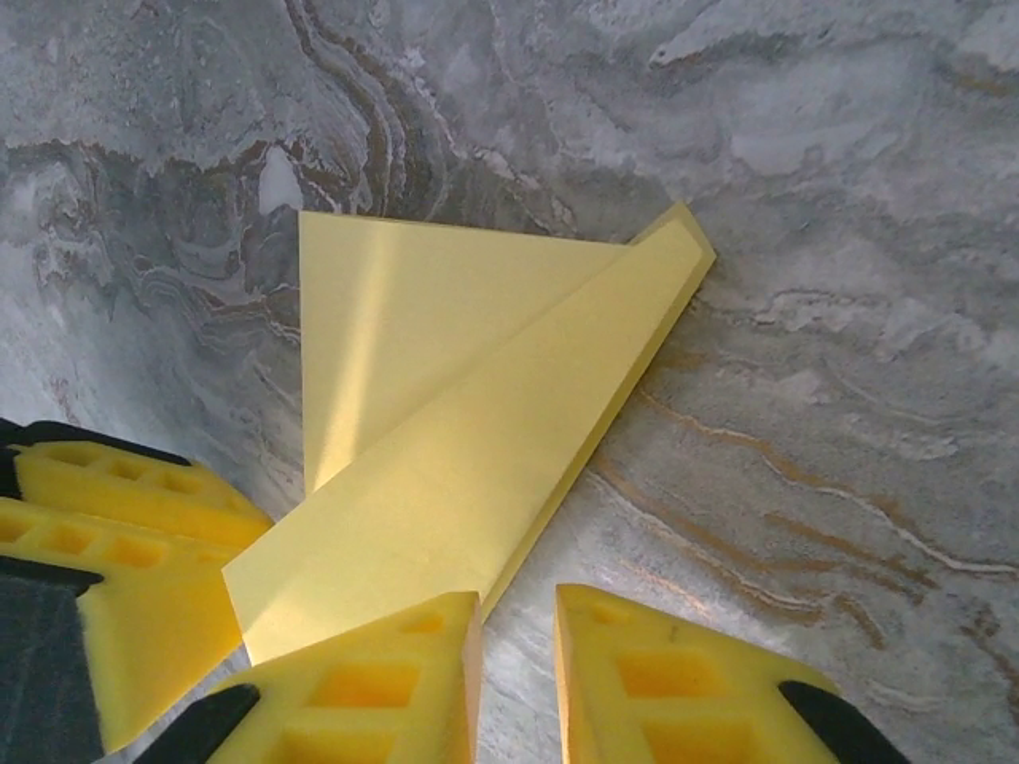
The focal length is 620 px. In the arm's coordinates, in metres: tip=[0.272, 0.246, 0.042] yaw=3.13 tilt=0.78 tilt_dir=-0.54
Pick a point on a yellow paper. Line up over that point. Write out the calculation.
Yellow paper: at (440, 510)
Going straight down, the gripper lands at: (612, 565)
Gap right in the picture ≈ -0.026 m
Gap up in the picture ≈ 0.011 m
Picture right, in the arm's axes = (cos(yaw), sin(yaw)) = (cos(3.13), sin(3.13)) = (-1.000, 0.012)
Picture up, in the arm's axes = (-sin(yaw), cos(yaw)) = (-0.012, -1.000)
Move = gap right * picture right + gap up * picture up = -0.026 * (-1.000, 0.012) + 0.011 * (-0.012, -1.000) = (0.026, -0.011) m
Goal = tip + move = (0.272, 0.246) + (0.026, -0.011) = (0.298, 0.235) m
Length of the move = sqrt(0.026^2 + (-0.011)^2) = 0.028 m
Already lined up (within 0.02 m)? 0.028 >= 0.02, so no
